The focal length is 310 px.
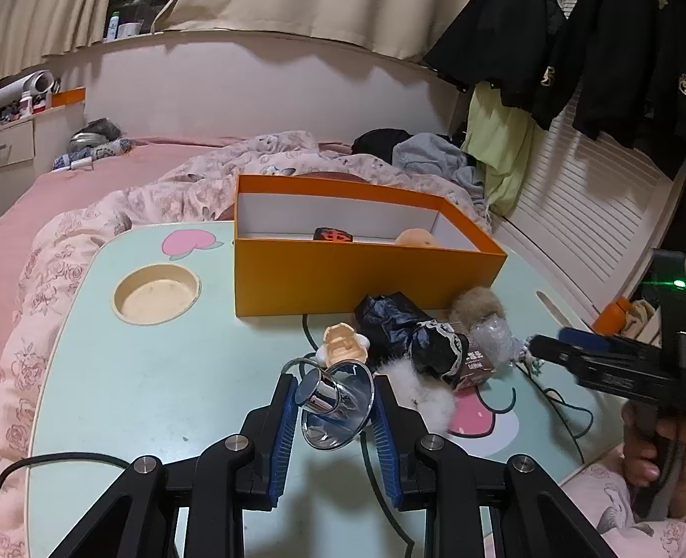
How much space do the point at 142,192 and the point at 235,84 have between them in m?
0.847

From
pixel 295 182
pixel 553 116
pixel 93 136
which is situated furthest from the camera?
pixel 93 136

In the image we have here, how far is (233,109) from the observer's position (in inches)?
45.51

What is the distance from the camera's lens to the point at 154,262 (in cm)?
24.8

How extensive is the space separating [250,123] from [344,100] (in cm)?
43.3

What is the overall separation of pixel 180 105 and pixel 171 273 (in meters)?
1.267

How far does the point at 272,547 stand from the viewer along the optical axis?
0.101 meters

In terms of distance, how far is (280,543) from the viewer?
10.4cm

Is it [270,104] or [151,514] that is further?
[270,104]

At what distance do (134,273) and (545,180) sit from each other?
1141 mm

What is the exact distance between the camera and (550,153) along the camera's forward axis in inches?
32.55

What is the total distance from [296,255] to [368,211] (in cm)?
16.0

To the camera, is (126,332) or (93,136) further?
(93,136)

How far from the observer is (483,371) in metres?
0.199

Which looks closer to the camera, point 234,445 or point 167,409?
point 234,445

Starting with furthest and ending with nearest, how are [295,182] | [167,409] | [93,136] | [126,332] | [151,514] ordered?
[93,136], [295,182], [126,332], [167,409], [151,514]

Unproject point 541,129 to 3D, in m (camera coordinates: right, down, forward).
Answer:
(0.712, -0.555, 0.842)

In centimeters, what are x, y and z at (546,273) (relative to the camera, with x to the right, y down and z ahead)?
(67.6, -3.3, 86.0)

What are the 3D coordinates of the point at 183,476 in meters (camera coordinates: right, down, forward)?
(-0.042, 0.051, 0.060)

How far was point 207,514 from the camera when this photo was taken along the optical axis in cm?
4.4

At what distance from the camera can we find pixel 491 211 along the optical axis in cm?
108.9

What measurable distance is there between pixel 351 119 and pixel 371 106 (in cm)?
11.7

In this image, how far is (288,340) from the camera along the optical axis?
0.213 metres
